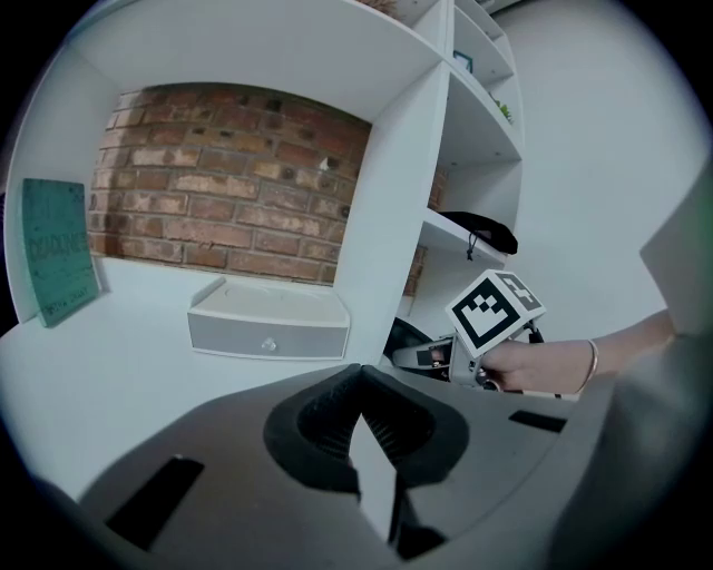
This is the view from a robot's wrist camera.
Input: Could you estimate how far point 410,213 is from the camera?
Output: around 17.4 centimetres
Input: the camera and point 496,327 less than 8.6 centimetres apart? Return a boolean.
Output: false
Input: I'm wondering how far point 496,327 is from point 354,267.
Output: around 22.1 centimetres
